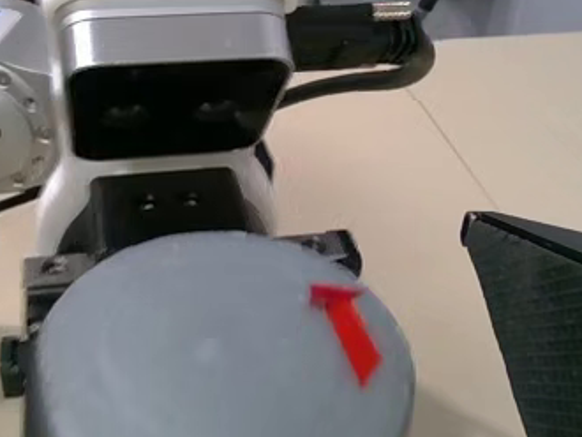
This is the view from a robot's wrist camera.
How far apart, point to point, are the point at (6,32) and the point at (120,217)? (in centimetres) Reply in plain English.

The distance of the point at (6,32) from the point at (120,217) is about 11.2 cm.

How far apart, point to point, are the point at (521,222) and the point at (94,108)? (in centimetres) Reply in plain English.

The distance of the point at (521,222) from the point at (94,108) is about 7.5 cm.

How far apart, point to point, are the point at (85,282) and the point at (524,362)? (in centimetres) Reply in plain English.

The distance of the point at (85,282) from the point at (524,362) is about 5.8 cm.

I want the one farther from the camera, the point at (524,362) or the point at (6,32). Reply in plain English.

Of the point at (524,362) and the point at (6,32), the more remote from the camera is the point at (6,32).

